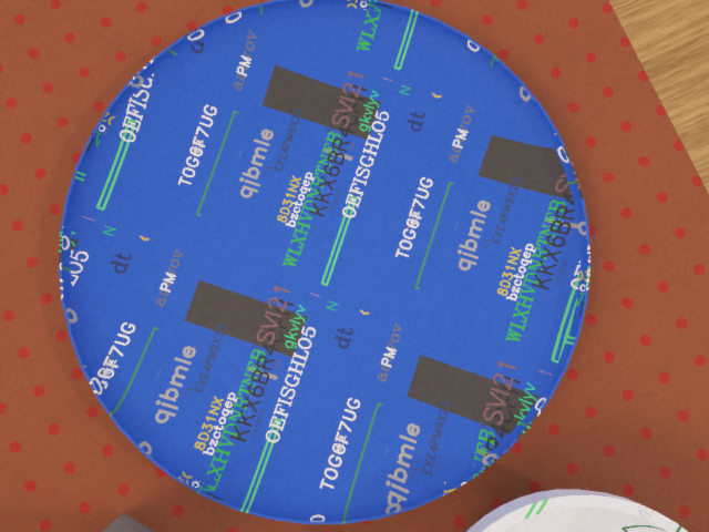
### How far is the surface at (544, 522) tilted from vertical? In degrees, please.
49°

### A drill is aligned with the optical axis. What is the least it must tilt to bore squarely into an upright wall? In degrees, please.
86°

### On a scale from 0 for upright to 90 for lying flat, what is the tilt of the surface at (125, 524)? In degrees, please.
0°

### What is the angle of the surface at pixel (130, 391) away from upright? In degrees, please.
68°

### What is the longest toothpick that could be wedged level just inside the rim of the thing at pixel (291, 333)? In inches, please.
10.7 in

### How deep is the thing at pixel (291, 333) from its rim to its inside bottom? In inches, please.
0.7 in

